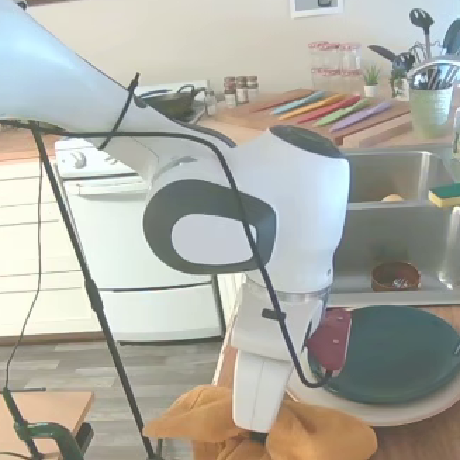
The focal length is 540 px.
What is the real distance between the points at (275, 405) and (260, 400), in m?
0.014
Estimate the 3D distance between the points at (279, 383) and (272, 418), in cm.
3.7
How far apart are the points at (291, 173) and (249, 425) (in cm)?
22.8
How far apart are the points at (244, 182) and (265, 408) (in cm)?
19.9
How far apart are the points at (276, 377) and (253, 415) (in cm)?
4.5
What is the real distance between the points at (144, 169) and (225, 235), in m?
0.152
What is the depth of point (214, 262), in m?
0.454
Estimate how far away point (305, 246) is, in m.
0.468
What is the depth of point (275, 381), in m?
0.479
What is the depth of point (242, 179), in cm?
44.2
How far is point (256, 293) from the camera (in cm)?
50.3
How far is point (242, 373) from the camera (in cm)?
48.3
